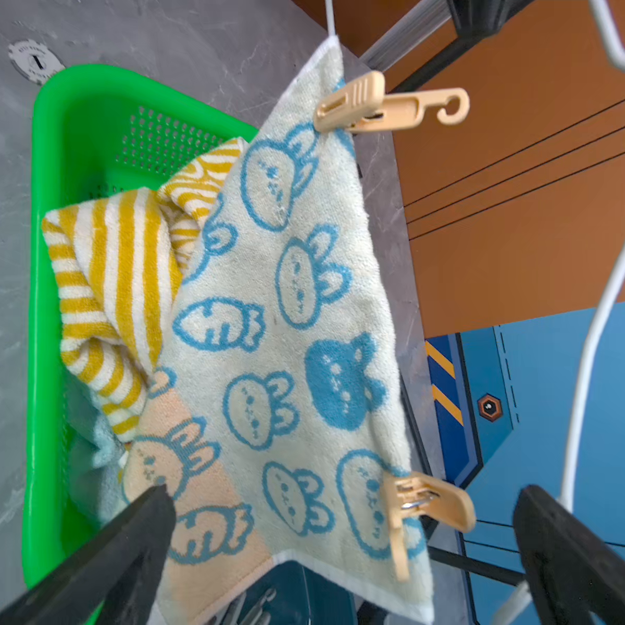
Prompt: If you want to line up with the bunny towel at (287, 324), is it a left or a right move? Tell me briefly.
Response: Left, I think.

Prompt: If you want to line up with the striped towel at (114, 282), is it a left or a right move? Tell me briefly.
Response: Left, I think.

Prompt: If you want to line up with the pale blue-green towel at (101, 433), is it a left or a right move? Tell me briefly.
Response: Left, I think.

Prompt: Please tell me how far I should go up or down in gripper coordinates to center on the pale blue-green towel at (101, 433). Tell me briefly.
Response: It's 117 mm down in the gripper's frame.

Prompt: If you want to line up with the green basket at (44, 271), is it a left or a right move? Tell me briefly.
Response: Left, I think.

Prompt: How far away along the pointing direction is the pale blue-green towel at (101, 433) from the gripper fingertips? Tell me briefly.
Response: I'd say 138 mm.

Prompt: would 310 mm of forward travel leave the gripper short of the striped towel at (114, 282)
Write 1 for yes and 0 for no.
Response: 0

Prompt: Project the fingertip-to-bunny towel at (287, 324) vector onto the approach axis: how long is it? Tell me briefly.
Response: 118 mm ahead.

